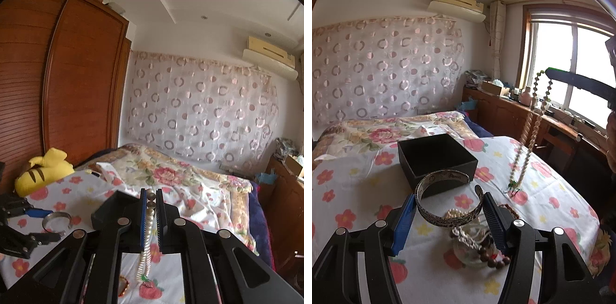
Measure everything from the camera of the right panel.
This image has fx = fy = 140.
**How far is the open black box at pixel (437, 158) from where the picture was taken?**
13.9in

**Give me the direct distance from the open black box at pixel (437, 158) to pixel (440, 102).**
77.4in

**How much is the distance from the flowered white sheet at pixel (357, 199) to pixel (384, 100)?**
75.0in

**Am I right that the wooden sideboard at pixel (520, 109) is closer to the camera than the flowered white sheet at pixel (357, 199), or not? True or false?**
False

